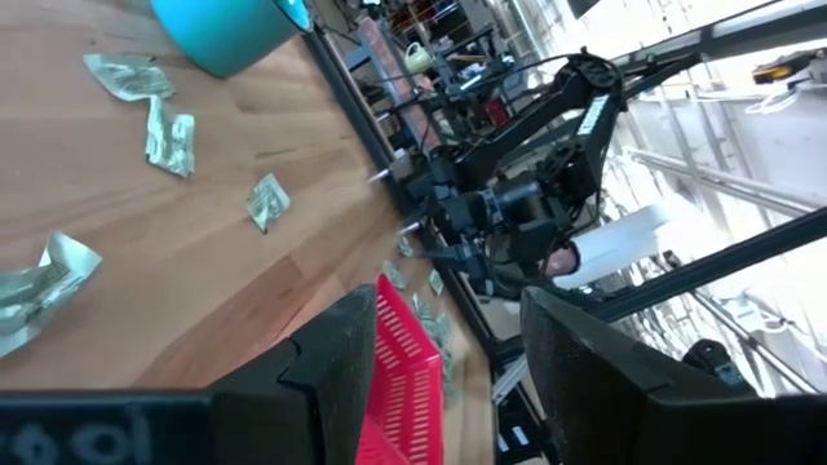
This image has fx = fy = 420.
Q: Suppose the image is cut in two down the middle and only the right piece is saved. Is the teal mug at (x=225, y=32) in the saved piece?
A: No
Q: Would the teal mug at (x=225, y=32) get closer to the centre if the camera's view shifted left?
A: Yes
